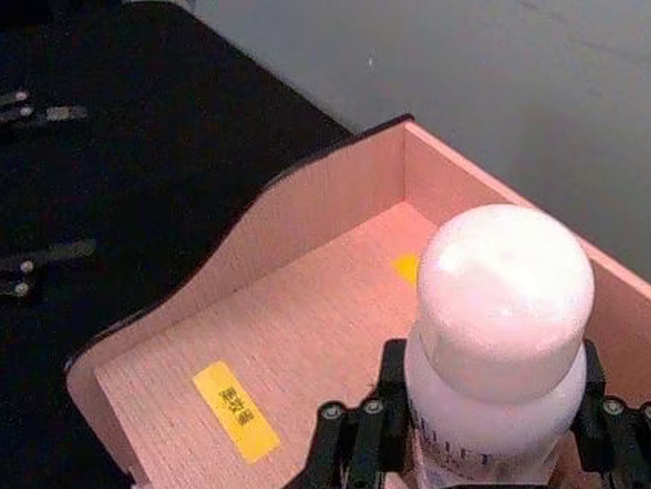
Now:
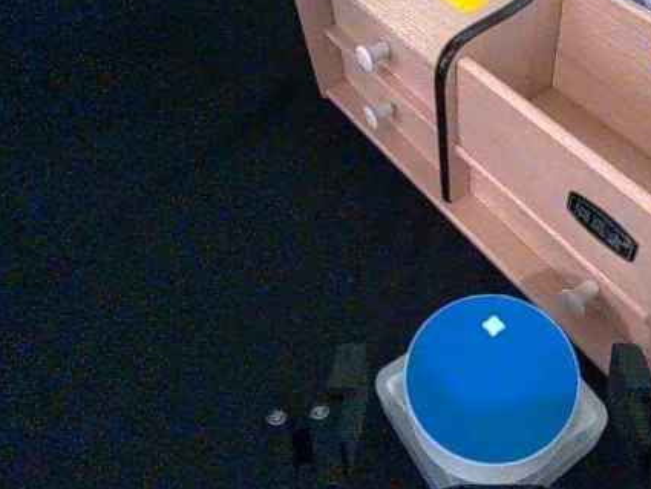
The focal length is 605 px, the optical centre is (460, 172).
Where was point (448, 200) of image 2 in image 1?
out of view
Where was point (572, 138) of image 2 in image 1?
out of view
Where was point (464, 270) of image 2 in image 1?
out of view
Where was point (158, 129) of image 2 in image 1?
out of view
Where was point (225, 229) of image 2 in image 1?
out of view
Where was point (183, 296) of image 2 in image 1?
out of view
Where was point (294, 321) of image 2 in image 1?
out of view
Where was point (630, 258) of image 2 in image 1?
out of view
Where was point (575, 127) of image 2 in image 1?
out of view
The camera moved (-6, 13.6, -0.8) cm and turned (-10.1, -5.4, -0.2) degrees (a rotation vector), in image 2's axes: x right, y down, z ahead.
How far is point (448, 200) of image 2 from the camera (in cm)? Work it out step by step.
Same point in image 1: out of view, so can't triangulate
Estimated depth: about 28.5 cm
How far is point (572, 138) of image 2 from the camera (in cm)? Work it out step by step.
Same point in image 1: out of view, so can't triangulate
Estimated depth: about 19.9 cm
